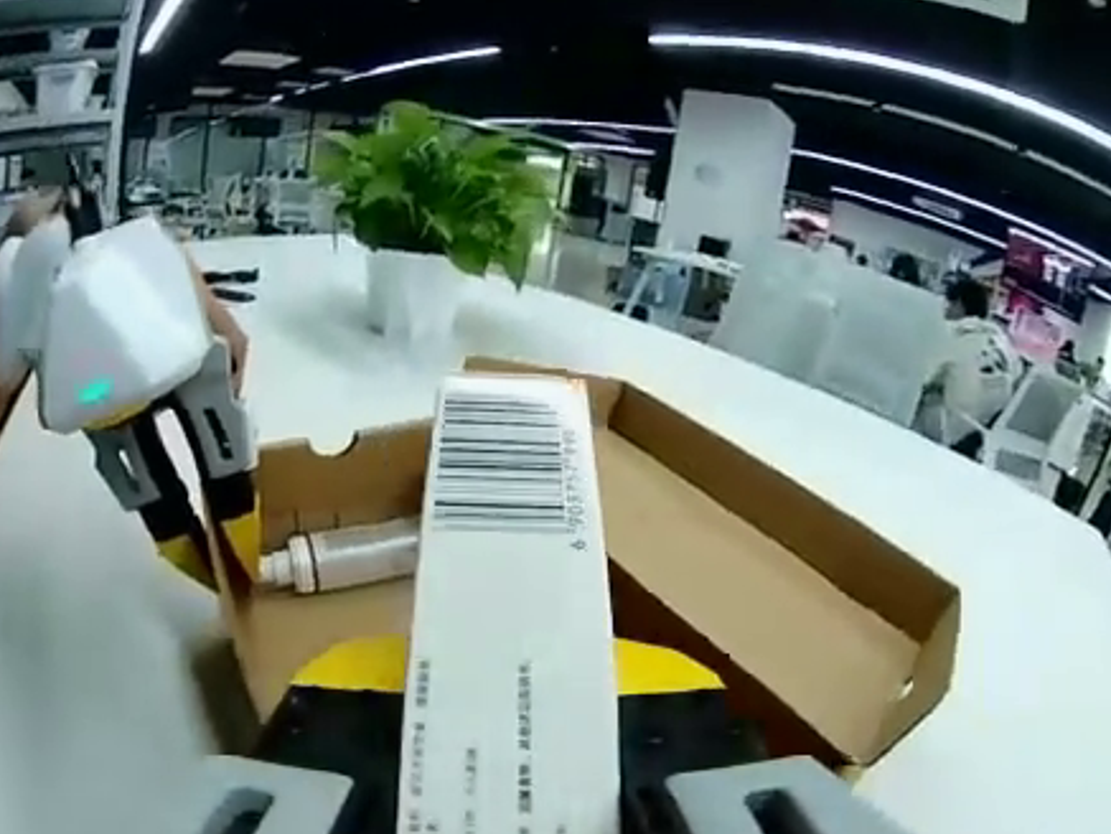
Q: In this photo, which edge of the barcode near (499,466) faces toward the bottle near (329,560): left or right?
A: left
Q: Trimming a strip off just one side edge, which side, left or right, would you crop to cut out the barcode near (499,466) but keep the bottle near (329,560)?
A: right
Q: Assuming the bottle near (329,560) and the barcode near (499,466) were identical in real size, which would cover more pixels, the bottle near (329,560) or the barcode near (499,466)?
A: the barcode
